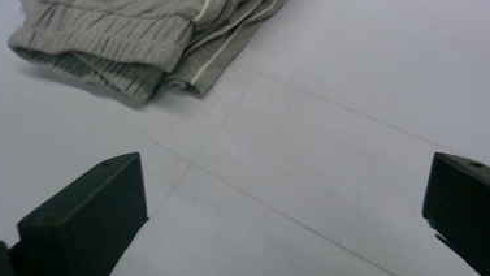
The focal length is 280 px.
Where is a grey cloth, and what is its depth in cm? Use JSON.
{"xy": [126, 38], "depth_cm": 20.6}
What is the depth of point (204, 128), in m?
0.211
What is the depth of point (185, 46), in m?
0.204
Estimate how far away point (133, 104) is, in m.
0.227
